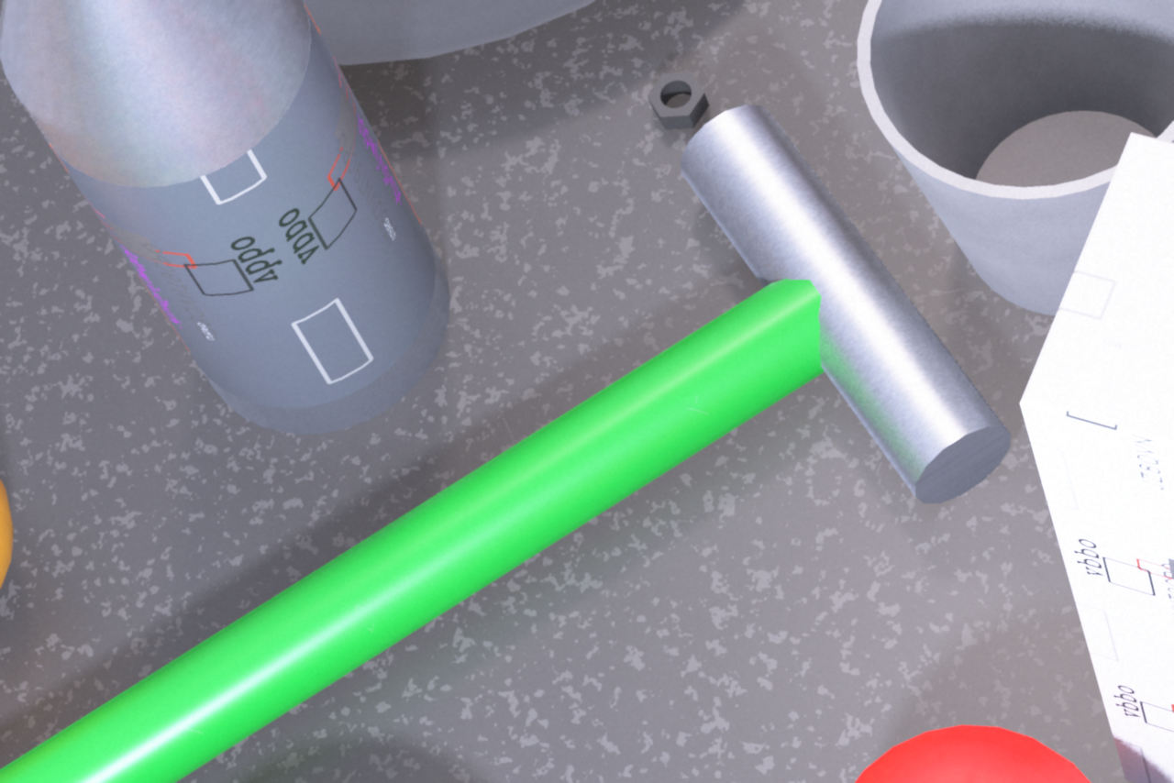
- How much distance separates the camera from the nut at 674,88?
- Somewhere near 100.8 cm.
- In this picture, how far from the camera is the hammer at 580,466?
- I'd estimate 94.1 cm.
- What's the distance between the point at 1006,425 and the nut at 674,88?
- The distance is about 13.0 cm.
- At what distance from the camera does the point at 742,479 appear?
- About 95.7 cm.
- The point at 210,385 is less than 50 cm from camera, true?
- Nope
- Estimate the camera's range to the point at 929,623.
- Estimated at 92.9 cm.
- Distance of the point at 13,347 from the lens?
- 102.1 cm.
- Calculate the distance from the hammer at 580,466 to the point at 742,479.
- About 4.2 cm.
